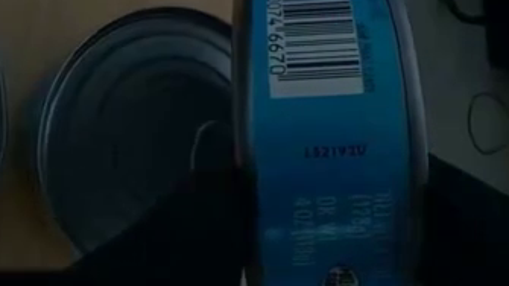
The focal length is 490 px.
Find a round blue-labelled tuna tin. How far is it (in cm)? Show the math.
Pixel: (330, 122)
Opposite edges: (238, 146), (426, 135)
Size in the image = √((426 − 238)² + (146 − 135)²) = 188 px
Actual size ≈ 3.3 cm
Depth = focal length × actual size / size in the image = 490 × 3.3 / 188 = 8.6 cm
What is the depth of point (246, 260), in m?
0.090
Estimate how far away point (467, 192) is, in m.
0.080
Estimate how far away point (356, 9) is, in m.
0.096
